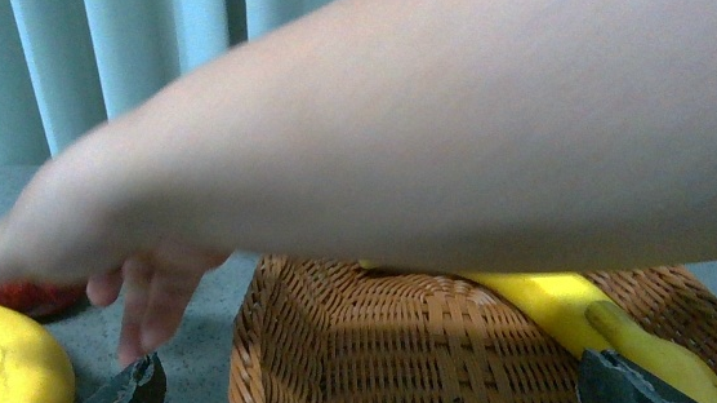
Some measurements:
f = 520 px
* **gripper-frame offset to the banana at pixel (x=4, y=372) (centimetres; positive means right and down and forward):** [-17.4, 12.4, 12.6]
